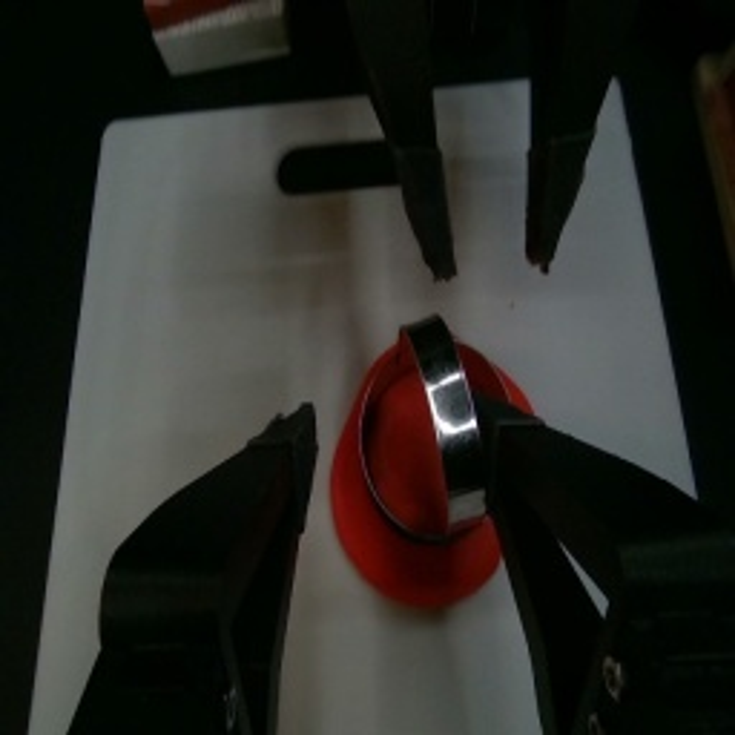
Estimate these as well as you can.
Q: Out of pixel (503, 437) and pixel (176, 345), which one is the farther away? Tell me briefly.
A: Pixel (176, 345), it's more distant.
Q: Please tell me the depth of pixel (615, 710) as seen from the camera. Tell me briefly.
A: It's 75 mm away.
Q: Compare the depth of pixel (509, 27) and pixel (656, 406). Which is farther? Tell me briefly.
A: Pixel (509, 27) lies farther out.
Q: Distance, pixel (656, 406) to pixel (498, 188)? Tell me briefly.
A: I get 110 mm.
